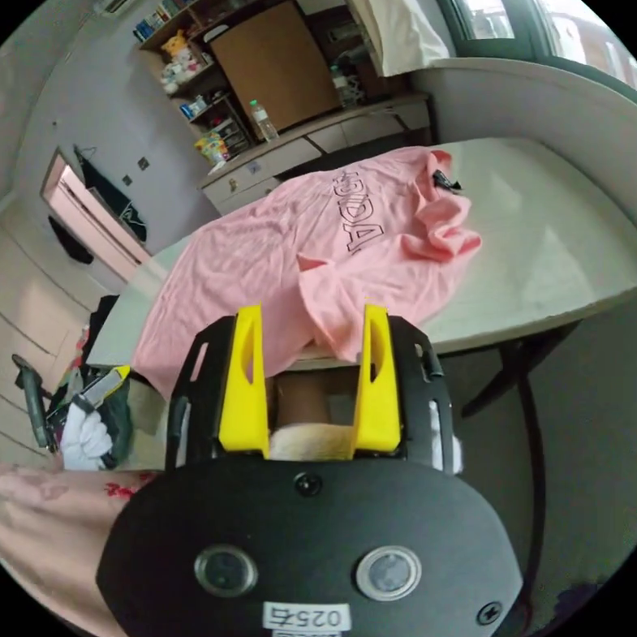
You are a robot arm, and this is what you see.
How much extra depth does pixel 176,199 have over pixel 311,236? 134.3 centimetres
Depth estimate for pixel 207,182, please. 114.8 centimetres
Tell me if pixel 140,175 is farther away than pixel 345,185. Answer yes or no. Yes
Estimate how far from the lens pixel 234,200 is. 125.5 centimetres
